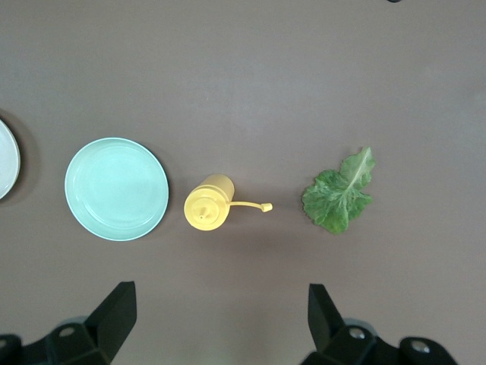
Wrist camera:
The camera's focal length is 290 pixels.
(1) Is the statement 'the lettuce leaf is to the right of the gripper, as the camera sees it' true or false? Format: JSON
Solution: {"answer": "true"}
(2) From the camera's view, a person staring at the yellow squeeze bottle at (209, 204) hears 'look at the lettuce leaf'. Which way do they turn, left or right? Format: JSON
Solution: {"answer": "right"}
